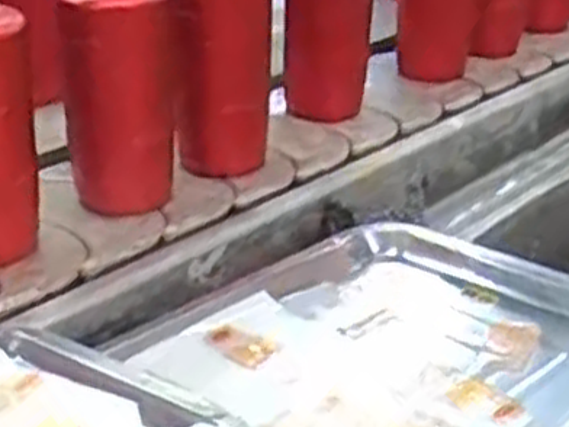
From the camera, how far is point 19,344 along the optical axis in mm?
544

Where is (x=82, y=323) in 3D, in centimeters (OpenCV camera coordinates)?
(-12.6, 6.8, 63.2)

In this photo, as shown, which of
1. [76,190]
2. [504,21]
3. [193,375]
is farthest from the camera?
[504,21]

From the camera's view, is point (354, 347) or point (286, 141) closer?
point (354, 347)

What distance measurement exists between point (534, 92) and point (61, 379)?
2.148 feet

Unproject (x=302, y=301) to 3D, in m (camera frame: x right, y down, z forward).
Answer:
(0.012, 0.060, 0.697)

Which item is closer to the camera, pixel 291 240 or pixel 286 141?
pixel 291 240

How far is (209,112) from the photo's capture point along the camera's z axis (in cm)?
84.0

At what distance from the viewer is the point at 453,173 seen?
0.949 meters

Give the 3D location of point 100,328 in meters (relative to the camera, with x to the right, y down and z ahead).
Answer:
(-0.116, 0.073, 0.643)

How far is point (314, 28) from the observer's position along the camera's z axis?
973mm

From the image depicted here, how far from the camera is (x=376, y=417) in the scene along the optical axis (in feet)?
1.906

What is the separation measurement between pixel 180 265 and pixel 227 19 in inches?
8.67

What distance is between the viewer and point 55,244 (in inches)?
28.71

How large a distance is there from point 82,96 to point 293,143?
0.236 metres

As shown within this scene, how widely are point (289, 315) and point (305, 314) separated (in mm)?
11

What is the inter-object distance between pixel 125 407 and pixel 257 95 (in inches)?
15.98

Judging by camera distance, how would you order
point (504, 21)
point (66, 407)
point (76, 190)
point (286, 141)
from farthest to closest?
point (504, 21), point (286, 141), point (76, 190), point (66, 407)

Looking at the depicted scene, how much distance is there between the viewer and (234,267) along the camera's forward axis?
0.748m

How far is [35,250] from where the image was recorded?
0.726m

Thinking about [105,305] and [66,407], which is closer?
[66,407]

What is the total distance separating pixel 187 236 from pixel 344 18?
32.0 cm

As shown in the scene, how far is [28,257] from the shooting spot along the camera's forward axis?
714 mm
